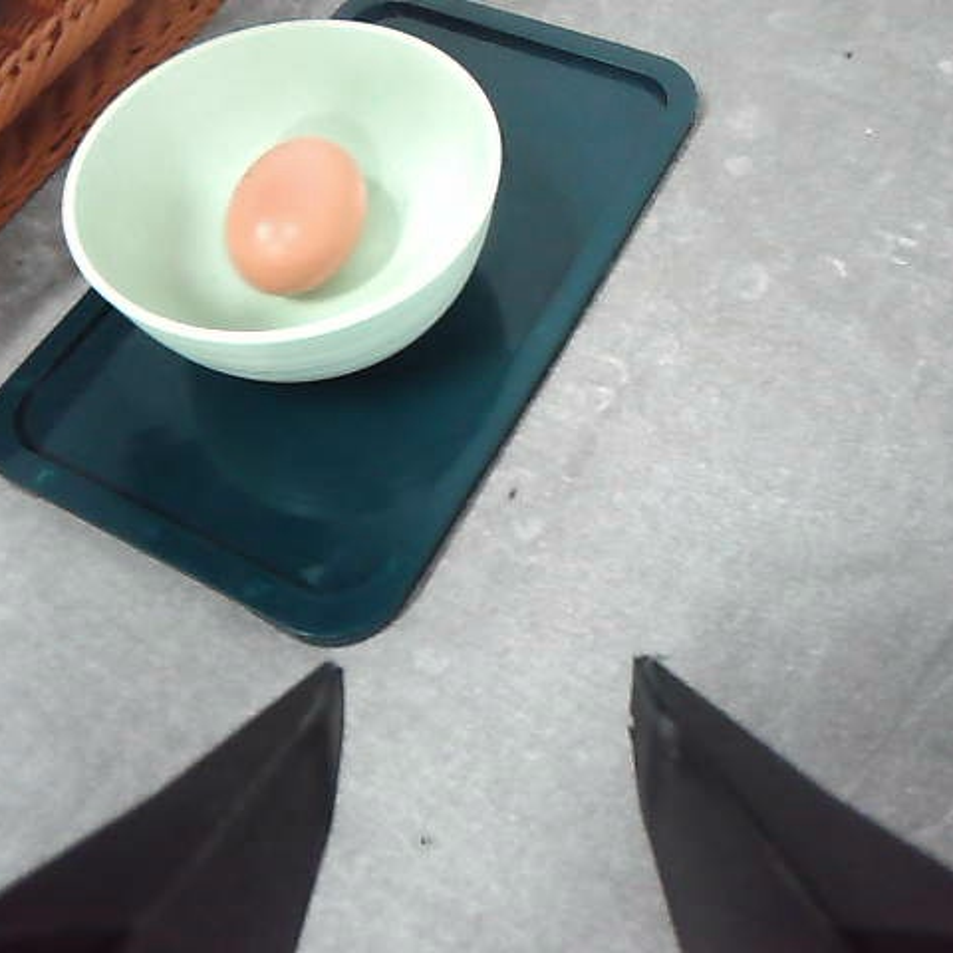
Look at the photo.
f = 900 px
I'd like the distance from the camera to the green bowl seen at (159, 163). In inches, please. 11.6in
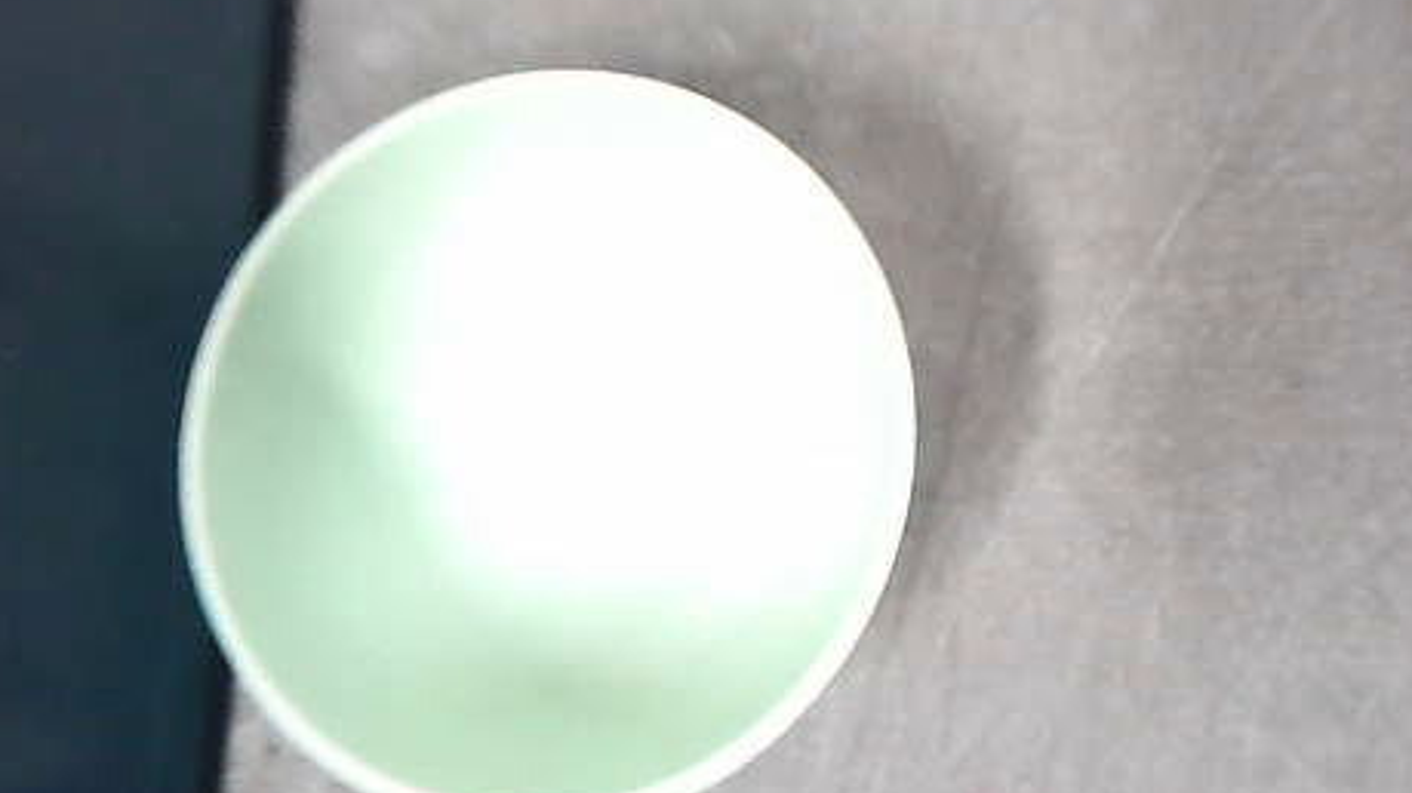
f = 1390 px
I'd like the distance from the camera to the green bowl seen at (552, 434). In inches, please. 12.1in
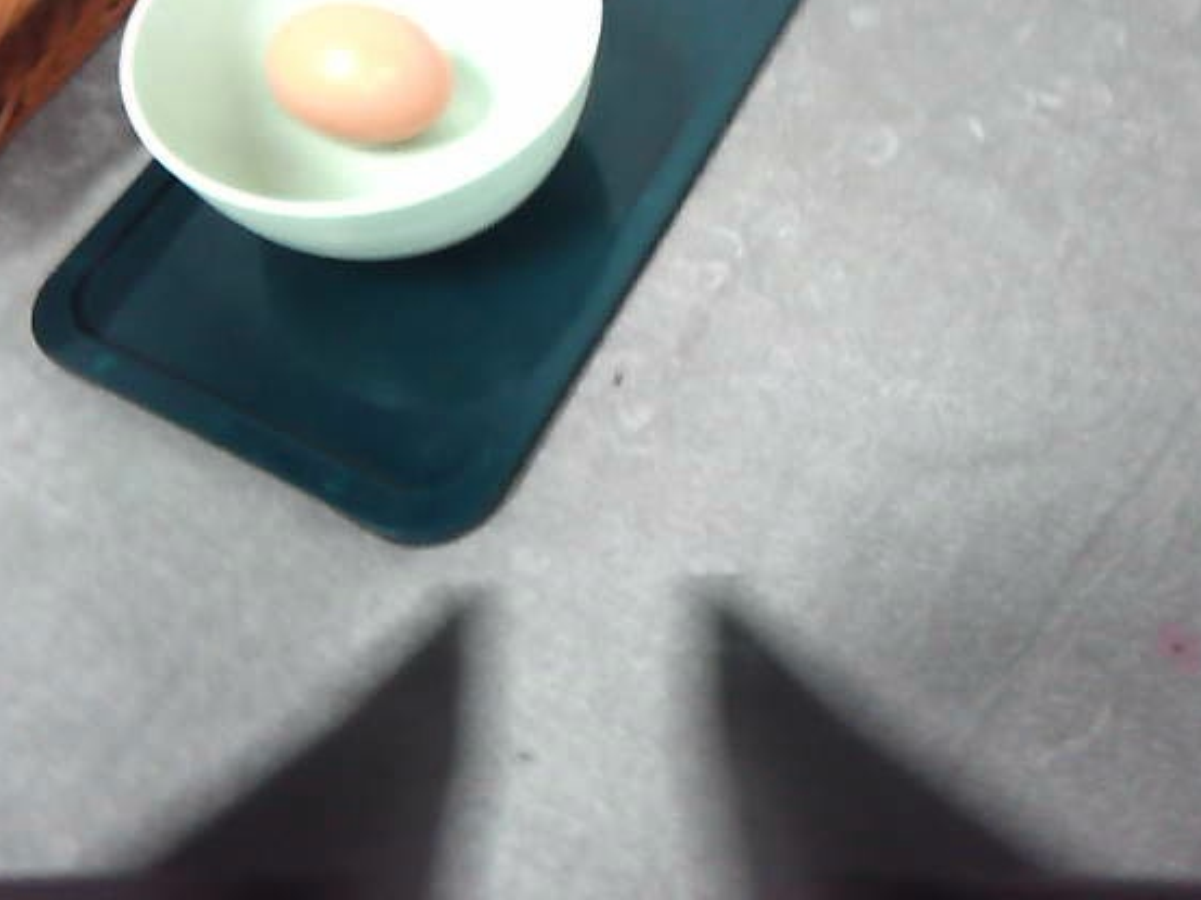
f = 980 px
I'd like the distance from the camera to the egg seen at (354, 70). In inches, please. 11.2in
